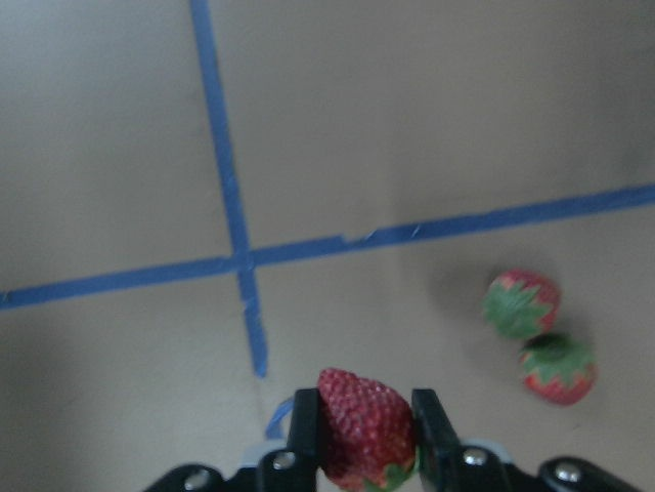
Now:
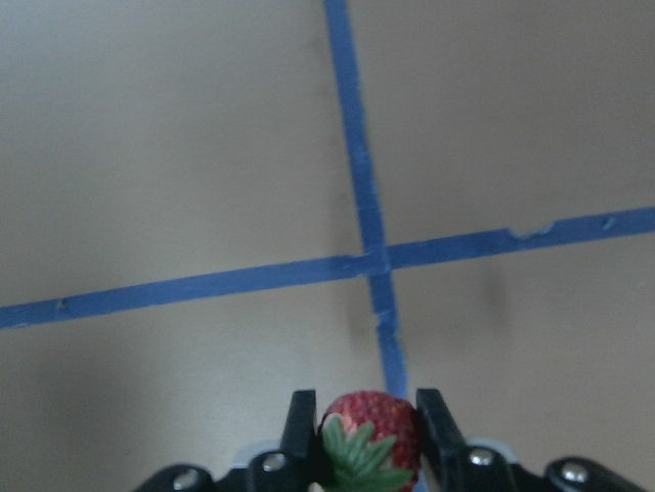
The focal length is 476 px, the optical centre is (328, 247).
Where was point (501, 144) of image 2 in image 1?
[335, 169]
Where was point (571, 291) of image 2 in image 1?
[389, 282]
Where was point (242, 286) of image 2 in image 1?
[142, 281]
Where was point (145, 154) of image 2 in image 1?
[67, 180]
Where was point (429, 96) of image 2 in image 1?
[280, 133]
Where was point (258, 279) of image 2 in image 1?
[154, 276]
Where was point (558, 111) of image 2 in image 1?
[376, 143]
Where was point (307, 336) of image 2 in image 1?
[192, 320]
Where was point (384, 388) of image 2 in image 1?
[251, 359]
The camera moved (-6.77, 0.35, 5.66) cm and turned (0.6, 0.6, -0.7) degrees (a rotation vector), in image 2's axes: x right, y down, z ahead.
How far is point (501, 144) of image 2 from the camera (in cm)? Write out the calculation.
Match in image 1: (335, 169)
Lens distortion: small
Without the rotation = (335, 169) rotated by (-0.6, -0.6, 0.7) degrees = (331, 174)
Shift in x = 331 − 501 = -170 px
Pixels from centre = 331 − 328 = 3 px
Depth = (focal length × move right − pixels from centre × move ahead) ÷ shift = (476 × (-6.77) − 3 × 5.66) ÷ (-170) = (-3222.52 − 16.98) ÷ (-170) = -3239.5 ÷ (-170) = 19.1 cm
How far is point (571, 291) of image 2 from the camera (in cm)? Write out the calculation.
Match in image 1: (389, 282)
Lens distortion: small
Without the rotation = (389, 282) rotated by (-0.6, -0.6, 0.7) degrees = (384, 288)
Shift in x = 384 − 571 = -187 px
Pixels from centre = 384 − 328 = 56 px
Depth = (focal length × move right − pixels from centre × move ahead) ÷ shift = (476 × (-6.77) − 56 × 5.66) ÷ (-187) = (-3222.52 − 316.96) ÷ (-187) = -3539.48 ÷ (-187) = 18.9 cm
